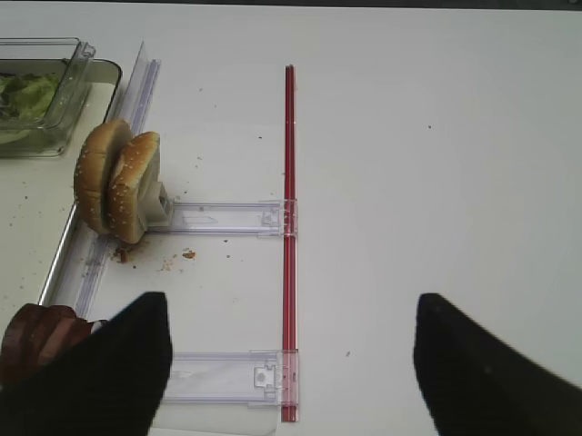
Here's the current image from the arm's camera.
For the fingertips to be even with the red strip, the arm must advance 20.2 cm.
